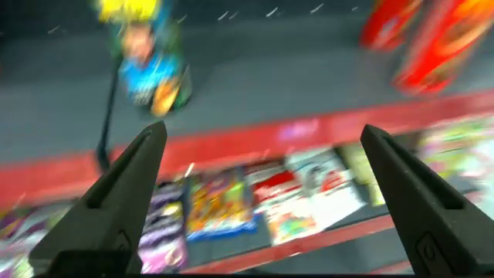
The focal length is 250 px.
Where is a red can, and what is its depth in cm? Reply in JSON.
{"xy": [395, 11], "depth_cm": 37.0}
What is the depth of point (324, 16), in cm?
51.5
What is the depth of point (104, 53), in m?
0.395
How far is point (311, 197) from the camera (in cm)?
65.8
